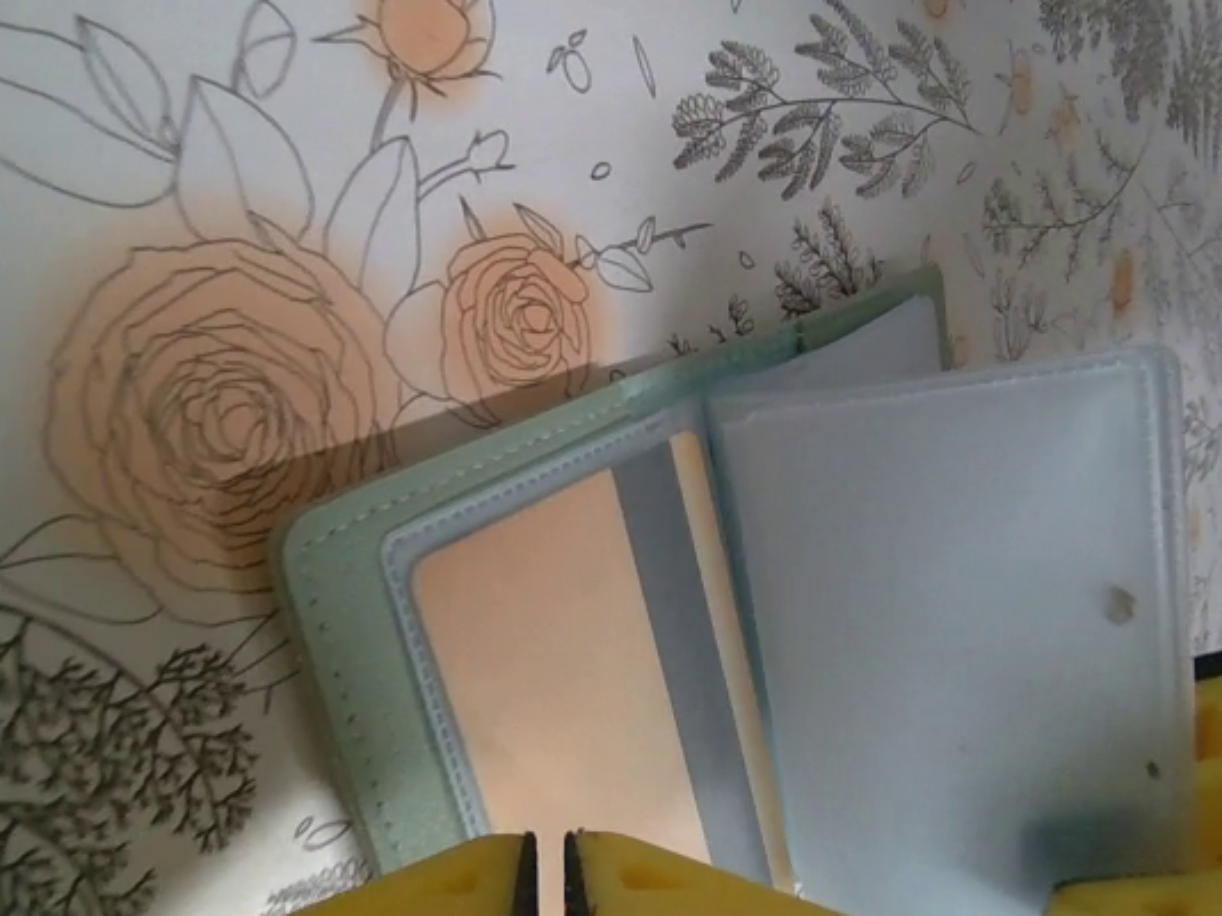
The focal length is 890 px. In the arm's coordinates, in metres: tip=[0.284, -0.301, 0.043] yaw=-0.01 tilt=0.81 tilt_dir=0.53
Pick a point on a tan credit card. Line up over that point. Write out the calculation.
Tan credit card: at (551, 659)
Going straight down, the gripper lands at: (438, 818)
Error right in the image ≈ 0.018 m
Error up in the image ≈ 0.017 m
Image right, in the arm's axes = (cos(yaw), sin(yaw)) = (cos(-0.01), sin(-0.01)) = (1.000, -0.010)
Image up, in the arm's axes = (-sin(yaw), cos(yaw)) = (0.010, 1.000)
Move = error right × image right + error up × image up = 0.018 × (1.000, -0.010) + 0.017 × (0.010, 1.000) = (0.018, 0.017) m
Target = tip + move = (0.284, -0.301) + (0.018, 0.017) = (0.302, -0.284) m
Distance to move = √(0.018² + 0.017²) = 0.025 m
Lined up before the move (within 0.02 m)? 0.025 ≥ 0.02, so no
